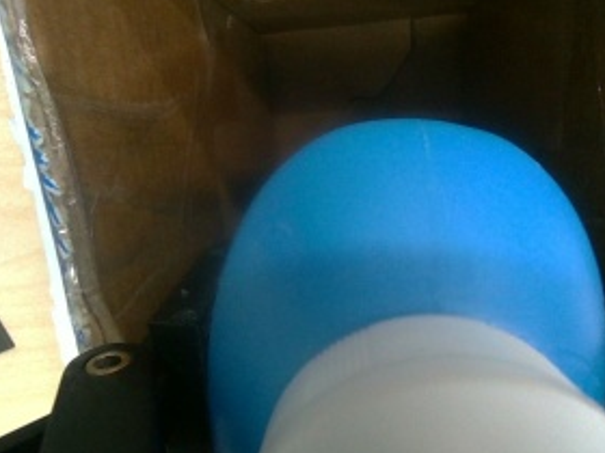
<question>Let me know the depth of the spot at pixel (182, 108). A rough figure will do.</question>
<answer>12 centimetres.</answer>
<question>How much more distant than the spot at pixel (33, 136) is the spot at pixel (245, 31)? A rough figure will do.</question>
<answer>10 centimetres.</answer>
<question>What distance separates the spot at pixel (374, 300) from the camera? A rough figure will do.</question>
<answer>7 centimetres.</answer>
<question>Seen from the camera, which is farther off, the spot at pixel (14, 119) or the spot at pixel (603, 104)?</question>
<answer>The spot at pixel (14, 119).</answer>
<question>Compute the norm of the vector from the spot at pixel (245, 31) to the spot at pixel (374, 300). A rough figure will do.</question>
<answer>14 centimetres.</answer>
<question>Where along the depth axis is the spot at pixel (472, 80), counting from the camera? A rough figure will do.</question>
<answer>20 centimetres.</answer>
